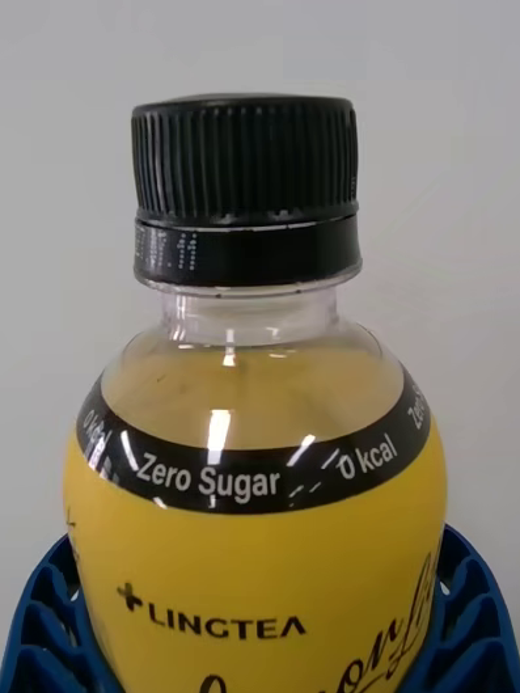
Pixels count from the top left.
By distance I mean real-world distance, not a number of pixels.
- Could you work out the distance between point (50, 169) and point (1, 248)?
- 5.5 cm.
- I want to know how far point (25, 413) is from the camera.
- 31.8 cm.
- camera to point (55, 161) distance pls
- 27.6 cm.
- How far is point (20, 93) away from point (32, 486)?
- 23.6 cm.
